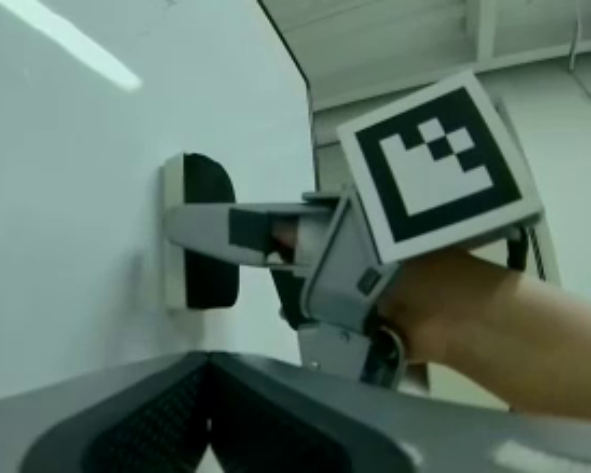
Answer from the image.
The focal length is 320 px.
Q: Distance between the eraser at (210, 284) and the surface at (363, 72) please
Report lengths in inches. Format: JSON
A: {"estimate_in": 75}
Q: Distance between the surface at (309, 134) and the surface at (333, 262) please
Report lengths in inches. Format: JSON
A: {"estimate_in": 19}
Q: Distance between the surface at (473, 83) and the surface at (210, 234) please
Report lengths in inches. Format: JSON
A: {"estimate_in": 6}
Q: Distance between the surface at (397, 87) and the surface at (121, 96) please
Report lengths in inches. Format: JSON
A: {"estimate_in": 73}
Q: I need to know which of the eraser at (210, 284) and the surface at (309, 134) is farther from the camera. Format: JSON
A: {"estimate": "surface at (309, 134)"}
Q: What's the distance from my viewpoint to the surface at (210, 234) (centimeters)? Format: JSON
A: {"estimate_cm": 18}
